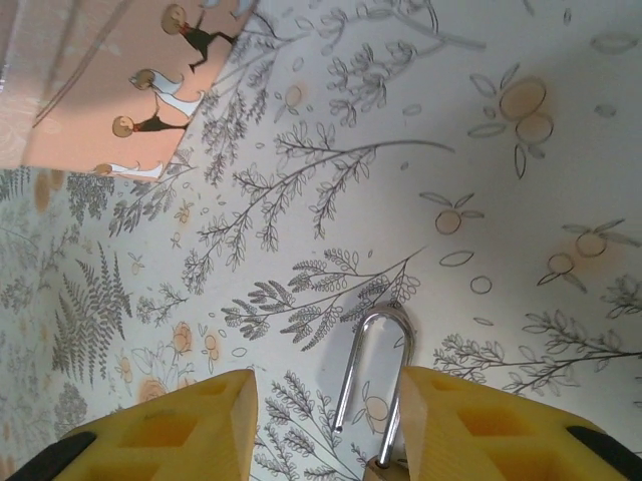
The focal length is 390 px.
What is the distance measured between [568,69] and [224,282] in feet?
0.542

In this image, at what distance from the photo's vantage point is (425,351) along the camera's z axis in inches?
5.26

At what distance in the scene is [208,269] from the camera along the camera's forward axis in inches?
8.18

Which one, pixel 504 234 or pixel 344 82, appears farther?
pixel 344 82

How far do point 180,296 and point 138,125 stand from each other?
0.311 feet

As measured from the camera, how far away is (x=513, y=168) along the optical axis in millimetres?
117

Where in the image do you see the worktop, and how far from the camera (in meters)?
(522, 200), 0.116 meters

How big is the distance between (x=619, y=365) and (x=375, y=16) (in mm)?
138

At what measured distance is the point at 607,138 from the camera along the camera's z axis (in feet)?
0.338

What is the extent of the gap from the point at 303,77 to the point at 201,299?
12.5 cm

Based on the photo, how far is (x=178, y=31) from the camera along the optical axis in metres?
0.175

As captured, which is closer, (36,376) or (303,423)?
(303,423)

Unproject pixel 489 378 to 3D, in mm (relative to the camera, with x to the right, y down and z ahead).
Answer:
(51, 43, 121)

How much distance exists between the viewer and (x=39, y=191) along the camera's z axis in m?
0.366

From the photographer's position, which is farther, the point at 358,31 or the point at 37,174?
the point at 37,174

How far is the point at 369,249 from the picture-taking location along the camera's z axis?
0.148 m

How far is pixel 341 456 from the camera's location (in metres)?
0.154

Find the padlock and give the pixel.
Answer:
(384, 468)

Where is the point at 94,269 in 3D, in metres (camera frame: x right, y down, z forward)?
(-0.172, 0.022, 0.292)
